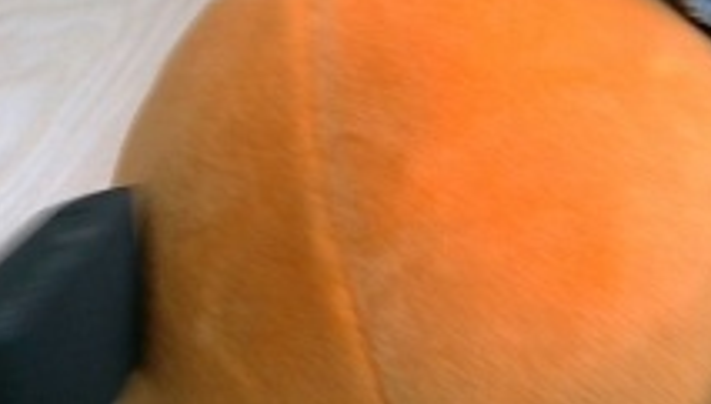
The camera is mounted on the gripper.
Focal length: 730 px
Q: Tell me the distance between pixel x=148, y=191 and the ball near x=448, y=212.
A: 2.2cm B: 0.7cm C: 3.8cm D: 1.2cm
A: C
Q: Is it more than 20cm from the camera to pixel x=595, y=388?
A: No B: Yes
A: A
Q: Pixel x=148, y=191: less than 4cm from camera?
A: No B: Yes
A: A
